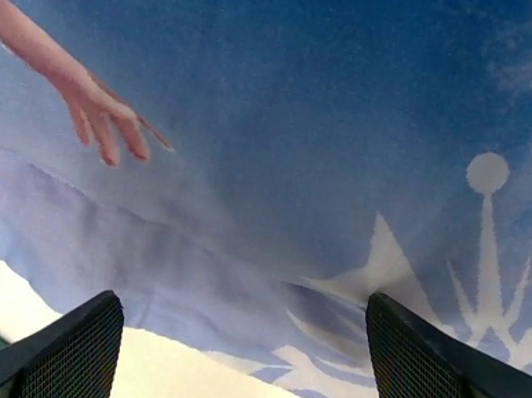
In the photo, the cloth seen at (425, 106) is found to the right of the gripper.
Along where the gripper points, the separation between its tips and the cloth is 0.008 m.
